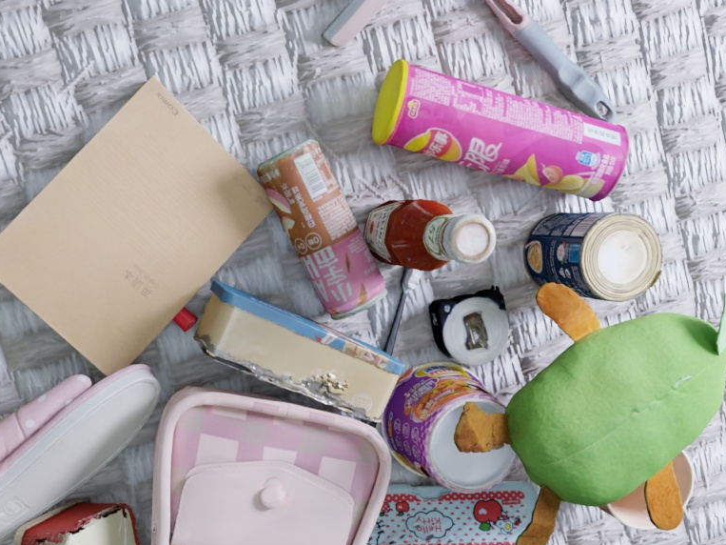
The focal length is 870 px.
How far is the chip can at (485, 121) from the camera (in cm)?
75.1
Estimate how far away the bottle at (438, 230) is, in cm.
68.4
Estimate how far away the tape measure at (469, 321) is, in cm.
79.2
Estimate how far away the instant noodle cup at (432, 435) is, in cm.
76.9
